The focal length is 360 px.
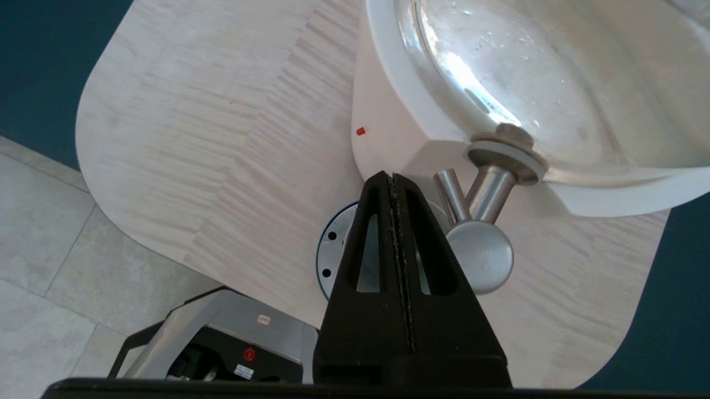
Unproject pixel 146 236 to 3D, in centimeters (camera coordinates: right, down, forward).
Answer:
(-21.9, 3.9, 37.5)

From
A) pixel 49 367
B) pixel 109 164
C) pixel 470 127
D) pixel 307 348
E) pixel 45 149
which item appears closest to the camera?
pixel 470 127

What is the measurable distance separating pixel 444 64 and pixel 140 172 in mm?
356

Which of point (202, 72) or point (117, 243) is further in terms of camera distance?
point (117, 243)

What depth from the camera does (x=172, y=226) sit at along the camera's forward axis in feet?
1.24

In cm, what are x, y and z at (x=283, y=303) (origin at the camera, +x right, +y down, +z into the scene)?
(-7.5, 10.8, 37.4)

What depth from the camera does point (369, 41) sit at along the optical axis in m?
0.16

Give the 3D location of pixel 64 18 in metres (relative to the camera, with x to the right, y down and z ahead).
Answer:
(-0.573, -0.357, 0.705)

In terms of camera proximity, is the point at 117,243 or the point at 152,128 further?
the point at 117,243

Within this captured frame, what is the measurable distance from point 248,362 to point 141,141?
658 millimetres

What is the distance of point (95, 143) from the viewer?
0.38 meters

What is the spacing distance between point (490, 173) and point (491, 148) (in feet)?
0.04

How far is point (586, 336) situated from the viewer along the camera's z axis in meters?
0.38

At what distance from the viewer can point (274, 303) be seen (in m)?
0.37

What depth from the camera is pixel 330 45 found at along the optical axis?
40.8 centimetres

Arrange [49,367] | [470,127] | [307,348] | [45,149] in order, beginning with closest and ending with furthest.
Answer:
[470,127]
[45,149]
[307,348]
[49,367]

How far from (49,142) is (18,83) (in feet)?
0.44

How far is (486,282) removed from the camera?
0.375 feet

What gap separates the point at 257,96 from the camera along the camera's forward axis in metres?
0.40

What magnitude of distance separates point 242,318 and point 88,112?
61.2 centimetres

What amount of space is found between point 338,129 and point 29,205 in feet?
4.19

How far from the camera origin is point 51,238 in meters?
1.14

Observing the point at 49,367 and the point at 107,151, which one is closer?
the point at 107,151
